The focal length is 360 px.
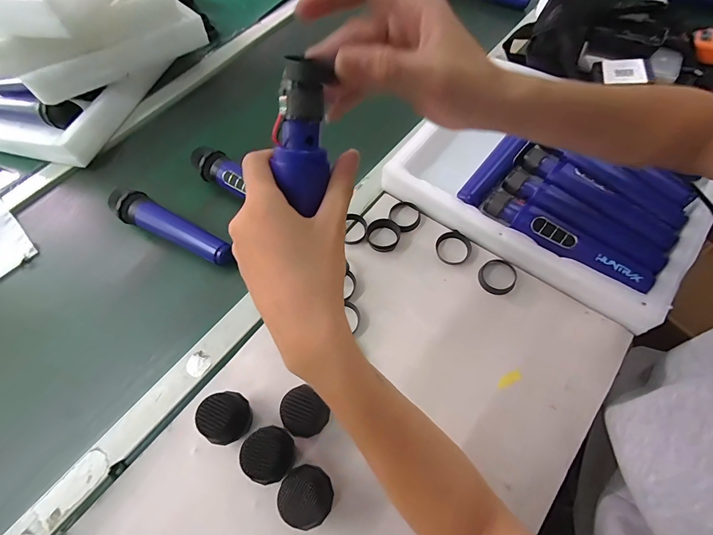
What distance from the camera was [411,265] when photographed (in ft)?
1.49

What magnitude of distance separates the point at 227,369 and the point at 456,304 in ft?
0.91

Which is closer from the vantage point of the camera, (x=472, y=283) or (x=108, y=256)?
(x=472, y=283)

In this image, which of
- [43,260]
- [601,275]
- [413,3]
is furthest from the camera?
[43,260]

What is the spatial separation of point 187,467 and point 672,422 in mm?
445

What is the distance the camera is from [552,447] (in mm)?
354

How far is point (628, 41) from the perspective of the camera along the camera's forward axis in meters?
0.57

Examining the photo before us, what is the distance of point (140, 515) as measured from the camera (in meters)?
0.35

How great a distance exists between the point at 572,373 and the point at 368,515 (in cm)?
25.8

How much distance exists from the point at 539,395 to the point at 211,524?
1.171ft

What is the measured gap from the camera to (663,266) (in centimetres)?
38.8

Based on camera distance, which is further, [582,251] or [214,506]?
[582,251]

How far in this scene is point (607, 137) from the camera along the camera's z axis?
288 mm

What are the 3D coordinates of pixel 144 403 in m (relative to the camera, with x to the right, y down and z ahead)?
(-0.236, 0.152, 0.398)

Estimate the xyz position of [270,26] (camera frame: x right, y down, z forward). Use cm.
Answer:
(-18.0, -50.5, 74.5)

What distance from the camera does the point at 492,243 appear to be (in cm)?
43.9

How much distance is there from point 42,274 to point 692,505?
767 mm

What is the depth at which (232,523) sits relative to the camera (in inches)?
13.73

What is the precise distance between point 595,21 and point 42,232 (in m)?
0.92

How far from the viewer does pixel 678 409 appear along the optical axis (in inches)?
11.40

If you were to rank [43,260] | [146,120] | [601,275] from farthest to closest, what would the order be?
[146,120] > [43,260] > [601,275]

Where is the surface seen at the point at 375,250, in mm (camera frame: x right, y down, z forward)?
(25, -22, 462)

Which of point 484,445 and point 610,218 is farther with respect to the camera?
point 610,218
